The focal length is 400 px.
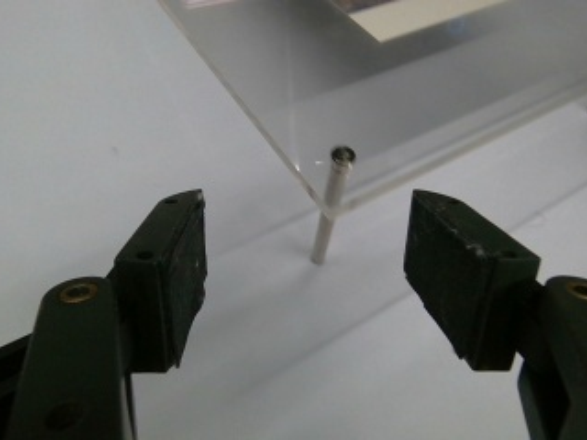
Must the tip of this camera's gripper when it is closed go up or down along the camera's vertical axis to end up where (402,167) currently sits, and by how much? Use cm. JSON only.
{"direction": "up", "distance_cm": 3.0}

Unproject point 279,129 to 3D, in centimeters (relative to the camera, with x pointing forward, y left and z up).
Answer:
(20.8, 0.7, 4.7)

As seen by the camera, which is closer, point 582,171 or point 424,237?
point 424,237

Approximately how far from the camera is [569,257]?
208mm

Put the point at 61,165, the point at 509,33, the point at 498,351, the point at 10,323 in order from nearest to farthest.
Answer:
the point at 498,351 → the point at 10,323 → the point at 61,165 → the point at 509,33

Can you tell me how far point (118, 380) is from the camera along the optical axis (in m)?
0.052

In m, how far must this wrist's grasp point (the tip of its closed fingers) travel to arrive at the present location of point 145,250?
0.051

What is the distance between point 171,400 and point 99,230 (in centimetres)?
7.7

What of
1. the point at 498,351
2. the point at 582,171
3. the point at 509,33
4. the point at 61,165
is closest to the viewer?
the point at 498,351

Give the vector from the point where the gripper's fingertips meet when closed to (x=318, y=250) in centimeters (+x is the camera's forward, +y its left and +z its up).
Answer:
(6.7, -0.5, -1.2)

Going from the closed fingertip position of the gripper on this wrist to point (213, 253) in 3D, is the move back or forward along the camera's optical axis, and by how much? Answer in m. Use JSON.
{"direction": "forward", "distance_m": 0.063}

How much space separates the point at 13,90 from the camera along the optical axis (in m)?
0.190

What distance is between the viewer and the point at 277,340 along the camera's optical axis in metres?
0.164

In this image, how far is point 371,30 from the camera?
0.253 metres

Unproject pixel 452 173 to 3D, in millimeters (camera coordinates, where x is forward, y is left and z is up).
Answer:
(217, -85, 25)

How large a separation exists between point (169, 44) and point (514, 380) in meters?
0.240

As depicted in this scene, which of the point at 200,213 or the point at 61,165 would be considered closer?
the point at 200,213

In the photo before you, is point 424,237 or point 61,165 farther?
point 61,165

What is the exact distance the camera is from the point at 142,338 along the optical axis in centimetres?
7.4

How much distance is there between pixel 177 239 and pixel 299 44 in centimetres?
19.3

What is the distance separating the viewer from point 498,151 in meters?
0.230

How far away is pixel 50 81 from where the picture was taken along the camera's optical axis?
0.643 feet

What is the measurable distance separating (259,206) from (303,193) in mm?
23

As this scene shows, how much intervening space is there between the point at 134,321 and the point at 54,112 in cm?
16.2

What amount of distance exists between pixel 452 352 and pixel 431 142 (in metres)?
0.113

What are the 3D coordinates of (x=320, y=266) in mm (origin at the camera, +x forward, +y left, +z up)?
(181, -12, -21)

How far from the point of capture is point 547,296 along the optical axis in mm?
73
